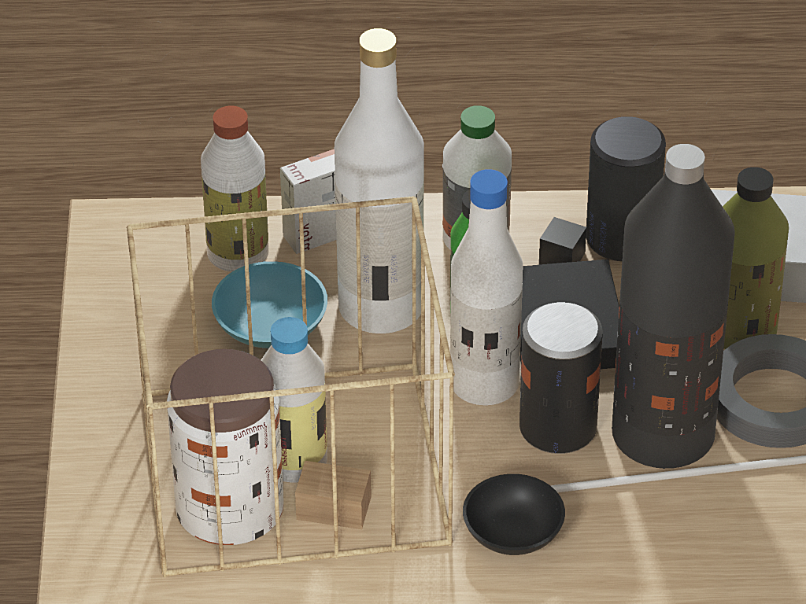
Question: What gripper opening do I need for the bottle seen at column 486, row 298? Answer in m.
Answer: 0.06m

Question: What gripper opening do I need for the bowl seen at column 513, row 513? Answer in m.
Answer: 0.08m

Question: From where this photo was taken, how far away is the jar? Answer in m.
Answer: 2.42m

